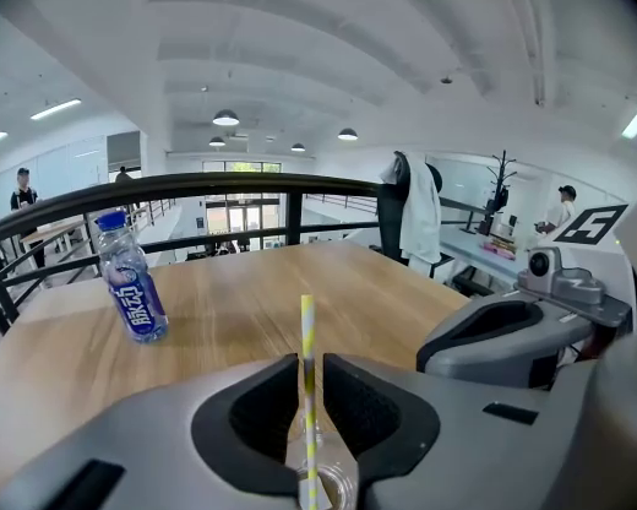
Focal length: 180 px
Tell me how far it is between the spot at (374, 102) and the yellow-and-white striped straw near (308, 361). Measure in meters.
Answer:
About 6.240 m
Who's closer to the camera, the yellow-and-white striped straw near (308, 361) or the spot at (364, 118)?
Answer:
The yellow-and-white striped straw near (308, 361)
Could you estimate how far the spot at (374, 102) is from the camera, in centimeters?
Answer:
About 430.0 cm
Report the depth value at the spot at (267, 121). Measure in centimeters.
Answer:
About 480.6 cm
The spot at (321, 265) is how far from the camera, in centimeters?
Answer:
About 58.1 cm
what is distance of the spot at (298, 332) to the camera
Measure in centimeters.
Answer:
About 31.0 cm
